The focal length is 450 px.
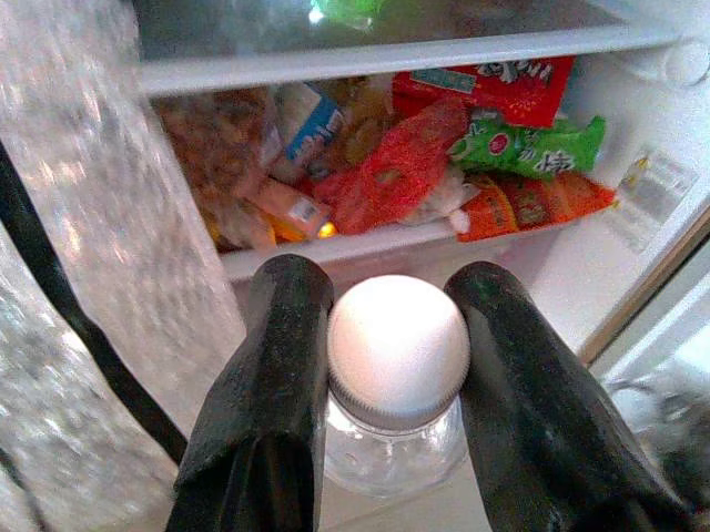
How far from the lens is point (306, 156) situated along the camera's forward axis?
52.8cm

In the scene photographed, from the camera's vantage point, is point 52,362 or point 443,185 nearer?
point 52,362

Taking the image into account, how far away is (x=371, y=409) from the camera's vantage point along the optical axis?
3.02 inches

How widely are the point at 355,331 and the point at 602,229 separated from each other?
61.1 cm

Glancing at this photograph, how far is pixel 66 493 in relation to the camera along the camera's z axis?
0.703 ft

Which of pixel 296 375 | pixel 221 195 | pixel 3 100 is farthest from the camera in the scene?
pixel 221 195

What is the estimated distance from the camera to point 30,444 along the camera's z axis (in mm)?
200

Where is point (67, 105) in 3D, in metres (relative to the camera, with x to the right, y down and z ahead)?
(-0.108, -0.057, 0.166)

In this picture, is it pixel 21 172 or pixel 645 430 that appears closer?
pixel 21 172

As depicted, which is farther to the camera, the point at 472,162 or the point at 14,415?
the point at 472,162

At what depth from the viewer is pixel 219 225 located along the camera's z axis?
0.49 m

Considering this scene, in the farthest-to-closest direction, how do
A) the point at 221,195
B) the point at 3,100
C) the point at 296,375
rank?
the point at 221,195, the point at 3,100, the point at 296,375

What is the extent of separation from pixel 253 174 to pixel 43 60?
0.29 m

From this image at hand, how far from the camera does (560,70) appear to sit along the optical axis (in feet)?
1.60

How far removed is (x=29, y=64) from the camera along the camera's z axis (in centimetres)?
15.4

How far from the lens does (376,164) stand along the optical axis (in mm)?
507

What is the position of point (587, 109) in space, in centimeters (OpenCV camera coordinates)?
(28.5, -19.2, 56.9)

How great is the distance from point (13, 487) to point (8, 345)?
3.08 inches

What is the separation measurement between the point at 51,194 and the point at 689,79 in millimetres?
558

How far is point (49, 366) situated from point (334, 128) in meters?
0.40

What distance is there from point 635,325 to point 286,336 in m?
0.63

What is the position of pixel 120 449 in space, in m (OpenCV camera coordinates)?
(-0.114, 0.089, 0.212)

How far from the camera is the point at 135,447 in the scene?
0.705 feet
